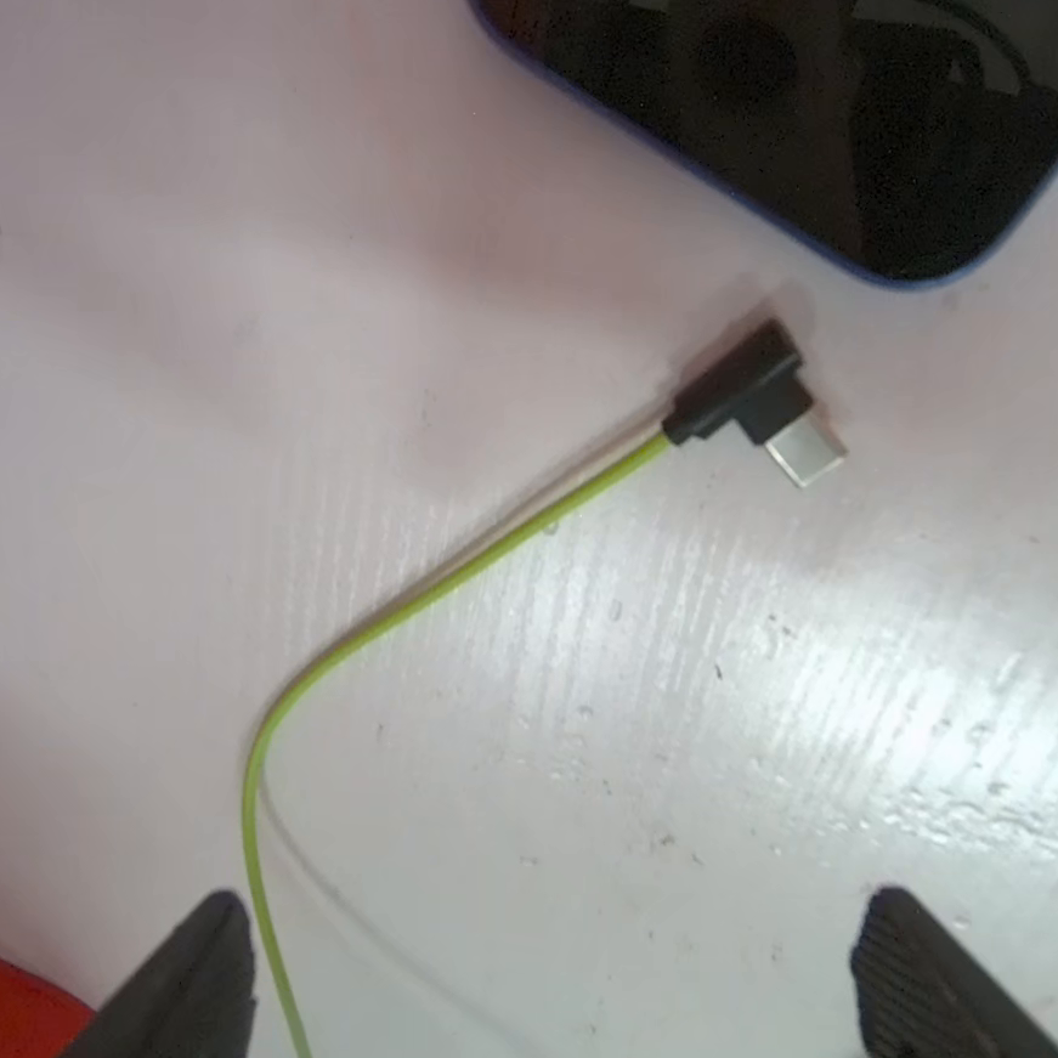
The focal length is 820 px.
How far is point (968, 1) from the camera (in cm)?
8.3
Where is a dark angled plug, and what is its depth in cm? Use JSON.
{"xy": [751, 386], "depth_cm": 10.7}
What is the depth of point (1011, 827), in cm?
13.1
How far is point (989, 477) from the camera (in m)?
0.110
